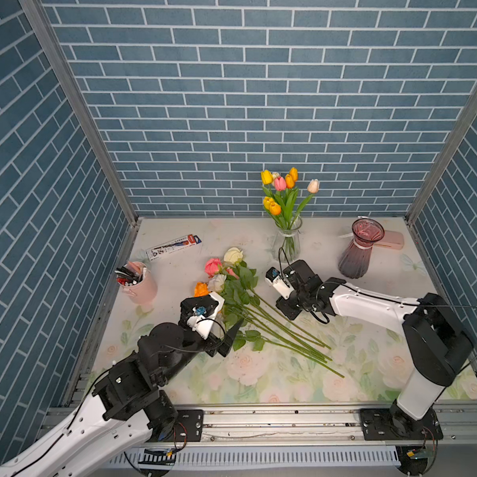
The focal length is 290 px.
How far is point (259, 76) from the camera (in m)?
0.841
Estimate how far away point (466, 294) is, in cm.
95.2
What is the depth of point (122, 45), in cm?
78.3
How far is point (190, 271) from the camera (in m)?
1.057
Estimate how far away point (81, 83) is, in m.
0.858
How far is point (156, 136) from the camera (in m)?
0.988
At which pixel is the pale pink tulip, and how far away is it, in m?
(313, 187), 0.935 m
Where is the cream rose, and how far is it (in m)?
(232, 254), 1.060 m
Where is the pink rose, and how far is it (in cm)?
(211, 266), 100.1 cm
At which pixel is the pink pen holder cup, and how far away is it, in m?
(139, 282), 0.895 m
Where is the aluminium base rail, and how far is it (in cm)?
(240, 441), 73.7 cm
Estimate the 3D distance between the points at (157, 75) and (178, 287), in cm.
66.2
